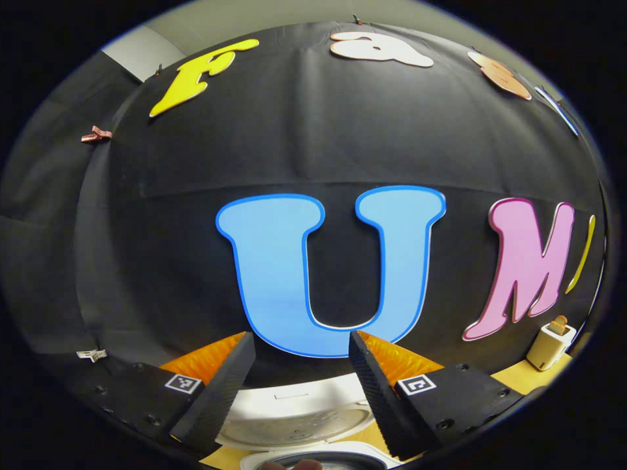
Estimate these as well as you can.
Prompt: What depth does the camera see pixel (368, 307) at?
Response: 0.28m.

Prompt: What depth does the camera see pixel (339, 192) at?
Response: 0.27m.

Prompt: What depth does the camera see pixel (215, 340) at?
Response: 0.31m.

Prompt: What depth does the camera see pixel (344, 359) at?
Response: 0.30m.

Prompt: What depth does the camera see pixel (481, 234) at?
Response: 0.24m.

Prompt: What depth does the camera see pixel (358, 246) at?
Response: 0.27m.

